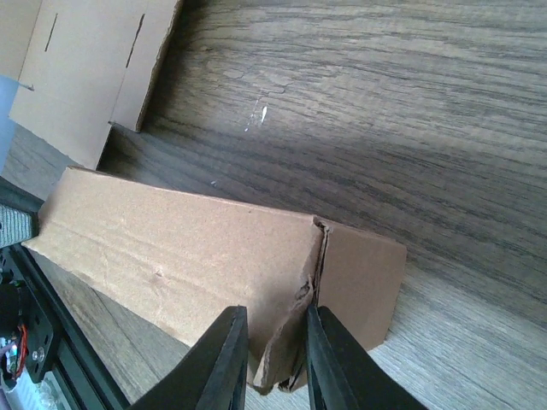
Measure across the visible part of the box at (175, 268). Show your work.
True span: about 19.3 cm
Opposite edges: (40, 227), (385, 333)
Span in the image = sqrt((385 - 40)^2 + (333 - 227)^2) = 361 px
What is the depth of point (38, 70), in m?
0.508
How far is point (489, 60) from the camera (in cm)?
15.8
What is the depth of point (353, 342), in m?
0.071
